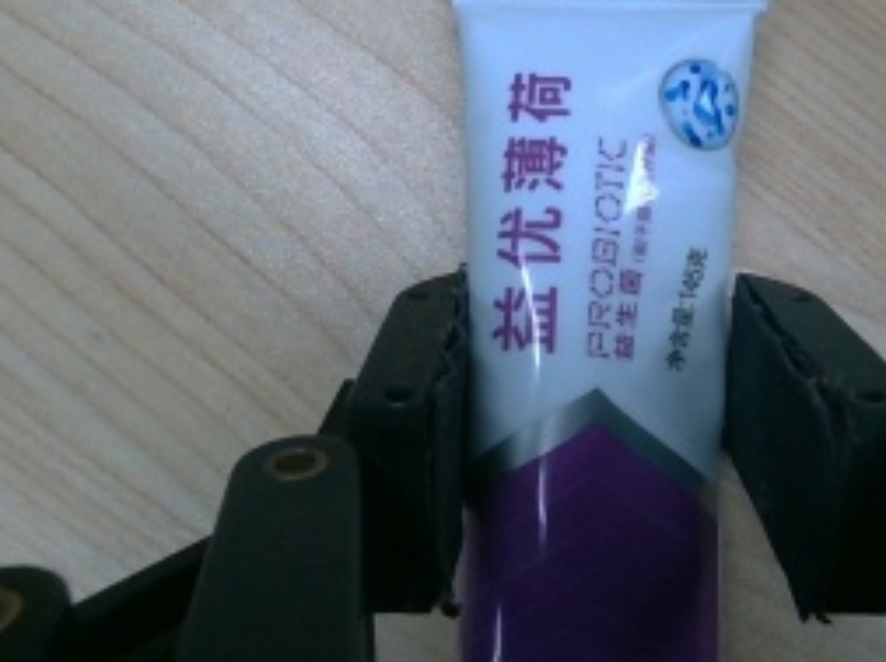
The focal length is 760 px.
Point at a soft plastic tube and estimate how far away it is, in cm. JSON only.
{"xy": [604, 68], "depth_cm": 9.0}
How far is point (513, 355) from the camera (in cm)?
8.5
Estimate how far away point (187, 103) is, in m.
0.119
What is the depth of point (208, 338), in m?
0.114
